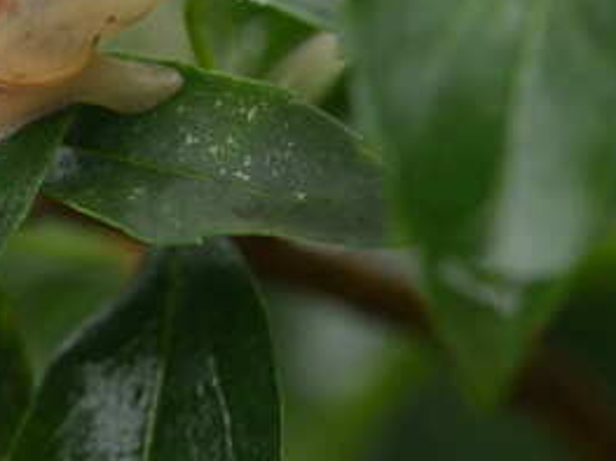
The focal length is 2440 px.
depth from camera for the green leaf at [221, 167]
15.3 cm

